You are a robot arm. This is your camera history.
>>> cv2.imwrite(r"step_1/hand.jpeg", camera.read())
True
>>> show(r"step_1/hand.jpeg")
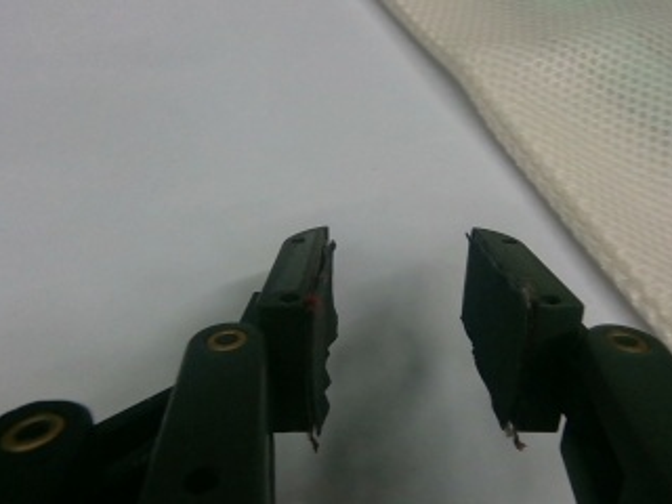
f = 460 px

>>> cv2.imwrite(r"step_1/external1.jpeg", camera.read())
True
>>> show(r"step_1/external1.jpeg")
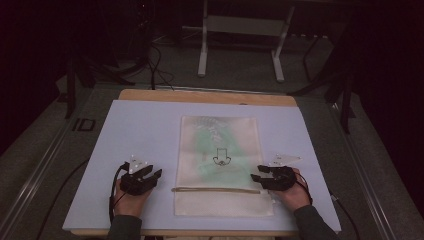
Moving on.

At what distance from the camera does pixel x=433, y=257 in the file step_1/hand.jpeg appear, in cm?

~13.8 centimetres

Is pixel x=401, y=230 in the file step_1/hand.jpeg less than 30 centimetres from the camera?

yes

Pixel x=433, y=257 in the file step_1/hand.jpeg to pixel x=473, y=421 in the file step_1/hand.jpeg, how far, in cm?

~4.8 centimetres

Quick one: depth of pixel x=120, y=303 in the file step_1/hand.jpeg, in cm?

~12.5 centimetres

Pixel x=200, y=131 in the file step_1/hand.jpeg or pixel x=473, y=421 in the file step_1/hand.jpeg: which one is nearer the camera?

pixel x=473, y=421 in the file step_1/hand.jpeg

